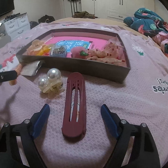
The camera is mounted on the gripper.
From the viewpoint of this photo, the long maroon barrette at (75, 104) is 115 mm away.
In camera coordinates, the shallow dark box at (89, 67) has a depth of 139 mm.
As the crow flies, the shallow dark box at (89, 67) to the long maroon barrette at (75, 104) is 70 mm.
